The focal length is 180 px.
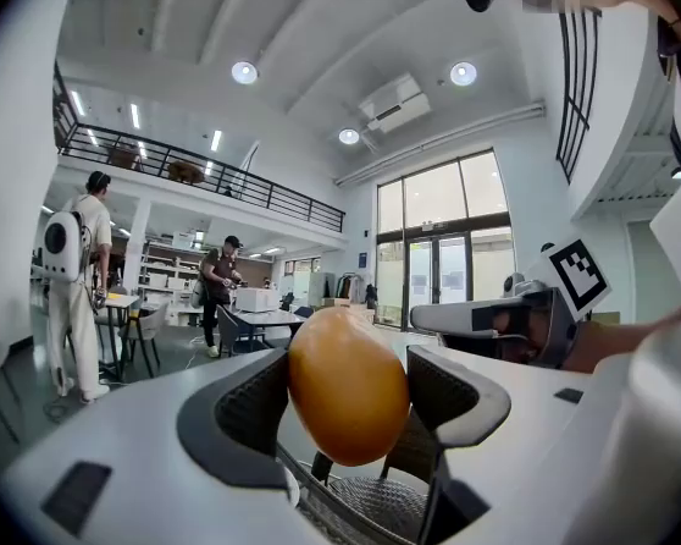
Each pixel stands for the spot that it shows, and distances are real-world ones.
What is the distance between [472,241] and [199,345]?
203.82 inches

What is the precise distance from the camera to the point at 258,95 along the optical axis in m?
3.308

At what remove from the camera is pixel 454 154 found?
11.109ft

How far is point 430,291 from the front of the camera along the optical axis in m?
3.908

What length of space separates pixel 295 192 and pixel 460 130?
4177 mm

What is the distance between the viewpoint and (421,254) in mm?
4130

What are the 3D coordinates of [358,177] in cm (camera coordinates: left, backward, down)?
(-52.9, -514.9, -287.9)

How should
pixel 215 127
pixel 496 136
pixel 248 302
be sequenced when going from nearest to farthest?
pixel 248 302 < pixel 496 136 < pixel 215 127

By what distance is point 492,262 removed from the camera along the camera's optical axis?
2964 millimetres

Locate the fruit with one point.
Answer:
(349, 385)

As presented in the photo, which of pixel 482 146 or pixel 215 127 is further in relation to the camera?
pixel 215 127

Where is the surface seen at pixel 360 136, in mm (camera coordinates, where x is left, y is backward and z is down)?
(-498, -3975, -3477)

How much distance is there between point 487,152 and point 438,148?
1153mm

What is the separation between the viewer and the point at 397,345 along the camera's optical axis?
3198mm

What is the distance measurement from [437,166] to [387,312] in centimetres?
397.8

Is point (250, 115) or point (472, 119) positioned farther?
point (250, 115)

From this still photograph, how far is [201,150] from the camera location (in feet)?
14.316

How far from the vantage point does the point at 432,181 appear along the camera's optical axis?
13.045ft
